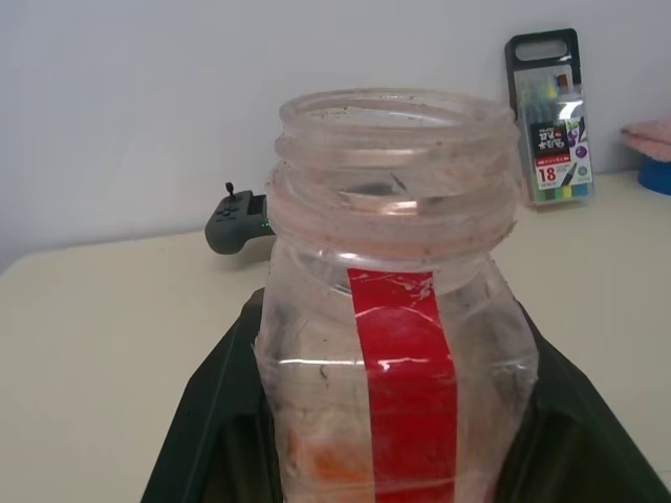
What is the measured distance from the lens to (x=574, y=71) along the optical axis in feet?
1.54

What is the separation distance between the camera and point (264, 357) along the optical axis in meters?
0.07

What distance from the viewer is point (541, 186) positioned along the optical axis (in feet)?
1.53

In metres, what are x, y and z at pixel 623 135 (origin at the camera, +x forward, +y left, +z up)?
(0.518, -0.363, 0.150)

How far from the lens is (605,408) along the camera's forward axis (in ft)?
0.21

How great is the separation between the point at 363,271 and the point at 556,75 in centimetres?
51.5

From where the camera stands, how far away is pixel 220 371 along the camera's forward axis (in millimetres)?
66

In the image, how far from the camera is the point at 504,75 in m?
0.49

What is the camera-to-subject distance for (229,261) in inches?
17.60

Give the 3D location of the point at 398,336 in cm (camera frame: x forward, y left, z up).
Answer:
(6.2, -0.9, -1.3)

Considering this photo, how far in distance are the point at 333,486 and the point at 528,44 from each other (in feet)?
1.77

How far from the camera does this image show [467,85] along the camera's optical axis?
0.49 metres

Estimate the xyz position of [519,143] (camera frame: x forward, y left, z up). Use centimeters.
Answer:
(47.9, -21.3, 12.9)

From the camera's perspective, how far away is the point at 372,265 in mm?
63
